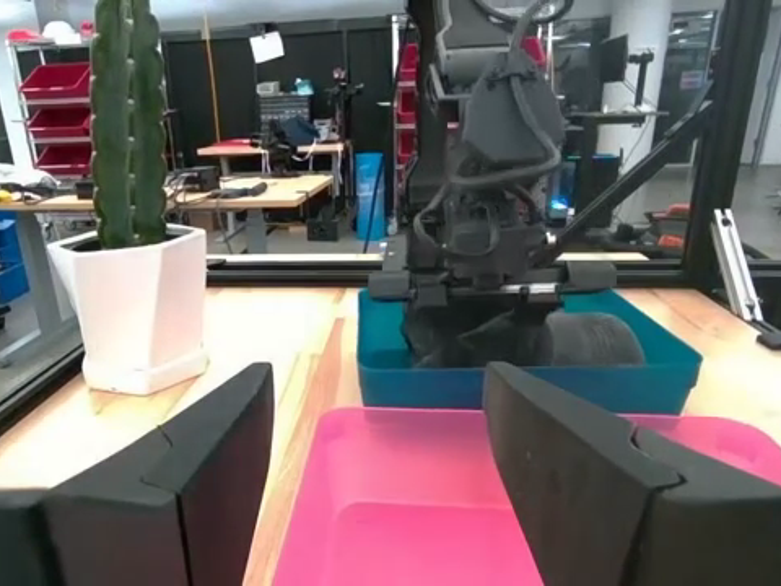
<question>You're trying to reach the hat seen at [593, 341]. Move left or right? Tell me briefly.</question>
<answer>From what I can see, right.</answer>
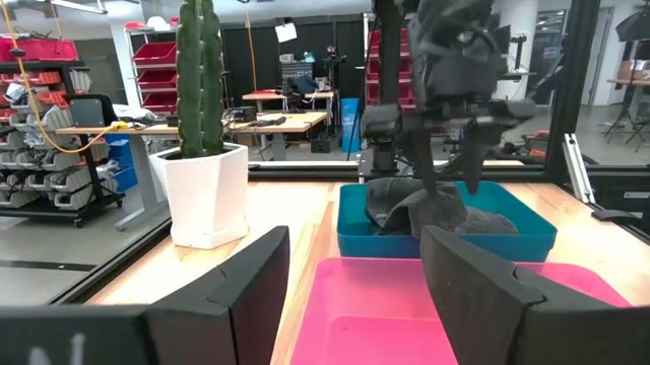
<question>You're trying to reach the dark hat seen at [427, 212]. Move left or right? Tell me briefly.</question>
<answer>From what I can see, right.</answer>
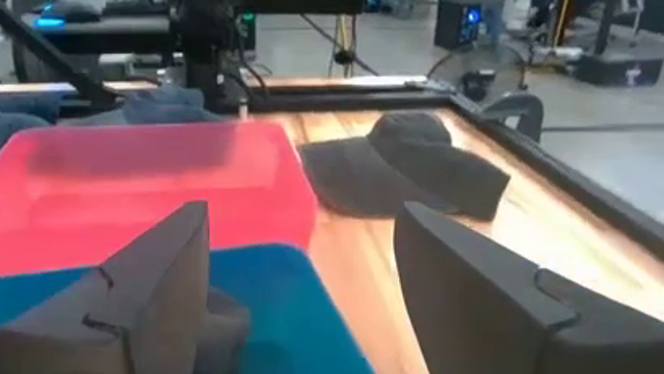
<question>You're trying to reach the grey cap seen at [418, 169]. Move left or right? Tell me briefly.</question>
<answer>From what I can see, right.</answer>
